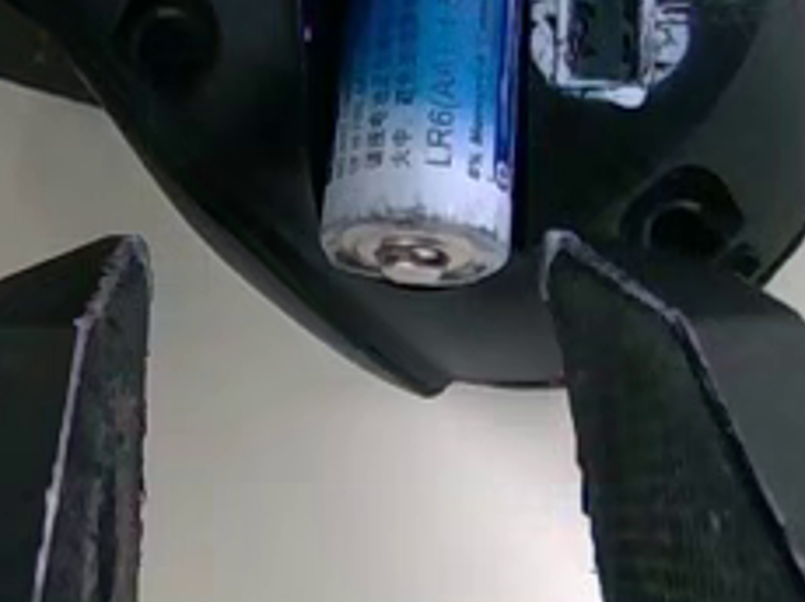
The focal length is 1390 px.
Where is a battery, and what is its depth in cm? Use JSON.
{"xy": [418, 204], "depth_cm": 10.0}
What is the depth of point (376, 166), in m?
0.102
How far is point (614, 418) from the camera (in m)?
0.088
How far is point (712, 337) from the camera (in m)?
0.074
